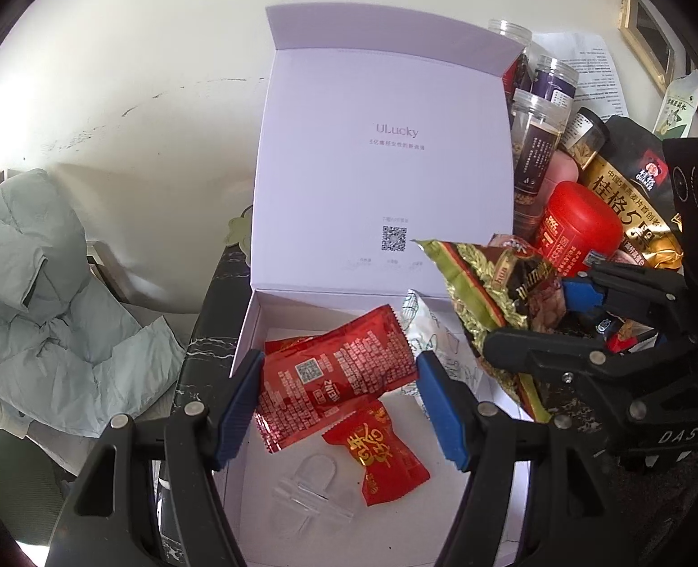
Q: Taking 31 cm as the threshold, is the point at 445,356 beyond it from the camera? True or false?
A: False
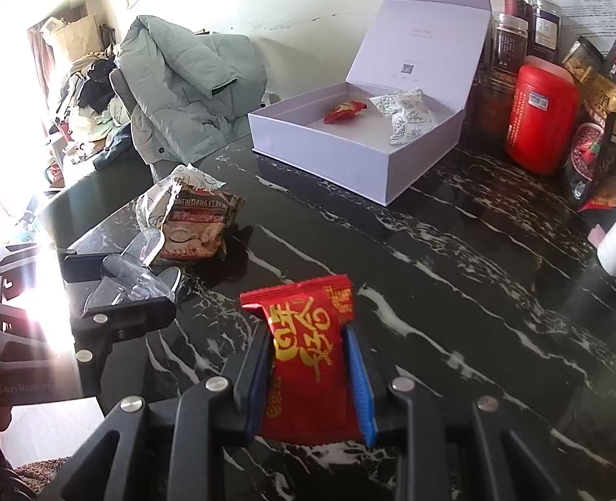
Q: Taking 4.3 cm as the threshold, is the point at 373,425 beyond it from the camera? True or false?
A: True
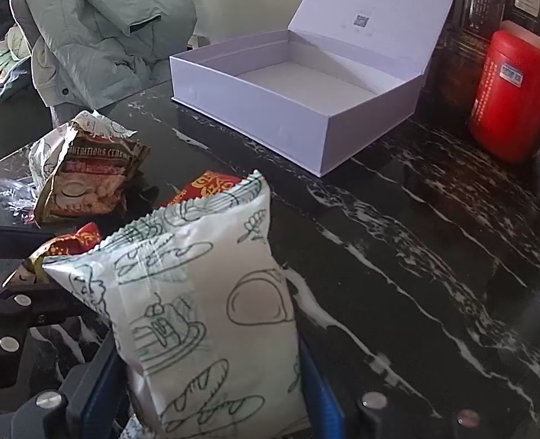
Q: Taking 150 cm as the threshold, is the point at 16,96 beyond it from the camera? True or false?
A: False
